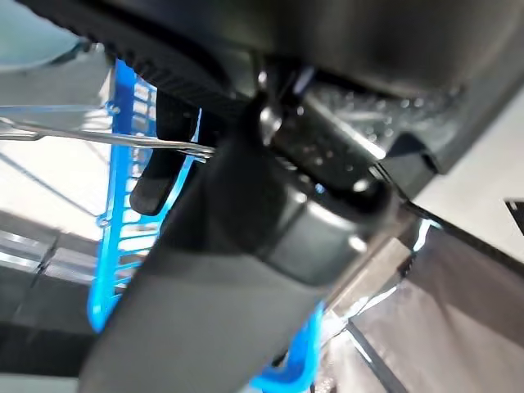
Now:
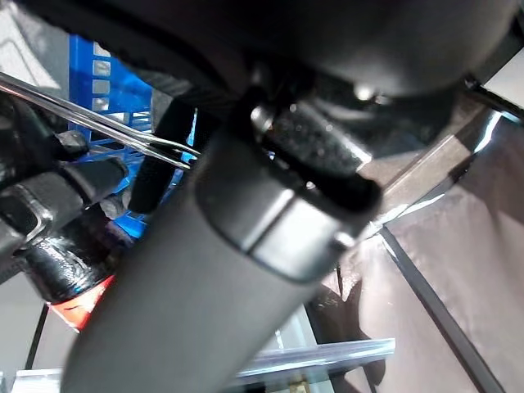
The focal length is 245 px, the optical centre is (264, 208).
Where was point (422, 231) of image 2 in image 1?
[385, 326]
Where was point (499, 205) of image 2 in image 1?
[445, 298]
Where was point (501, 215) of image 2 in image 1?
[449, 308]
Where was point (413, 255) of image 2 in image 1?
[382, 353]
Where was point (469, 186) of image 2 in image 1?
[415, 280]
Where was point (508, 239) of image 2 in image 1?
[460, 331]
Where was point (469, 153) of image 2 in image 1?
[410, 252]
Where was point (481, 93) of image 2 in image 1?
[412, 207]
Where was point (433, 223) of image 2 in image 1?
[393, 317]
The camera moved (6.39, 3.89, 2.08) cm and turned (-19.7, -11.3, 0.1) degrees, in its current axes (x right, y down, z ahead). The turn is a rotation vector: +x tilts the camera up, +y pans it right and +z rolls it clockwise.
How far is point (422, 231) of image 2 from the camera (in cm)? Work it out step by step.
Same point in image 1: (385, 326)
Lens distortion: small
With the camera's turn undone = (385, 326) rotated by (19.7, 11.3, -0.1) degrees = (436, 241)
Shift in x = 436 − 422 = 14 px
Pixels from centre = 436 − 264 = 172 px
Depth = (focal length × move right − pixels from centre × move ahead) ÷ shift = (245 × 6.39 − 172 × 2.08) ÷ 14 = (1565.55 − 357.76) ÷ 14 = 1207.79 ÷ 14 = 86.3 cm
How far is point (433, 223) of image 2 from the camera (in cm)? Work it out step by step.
Same point in image 1: (393, 317)
Lens distortion: small
With the camera's turn undone = (393, 317) rotated by (19.7, 11.3, -0.1) degrees = (447, 233)
Shift in x = 447 − 433 = 14 px
Pixels from centre = 447 − 264 = 183 px
Depth = (focal length × move right − pixels from centre × move ahead) ÷ shift = (245 × 6.39 − 183 × 2.08) ÷ 14 = (1565.55 − 380.64) ÷ 14 = 1184.91 ÷ 14 = 84.6 cm
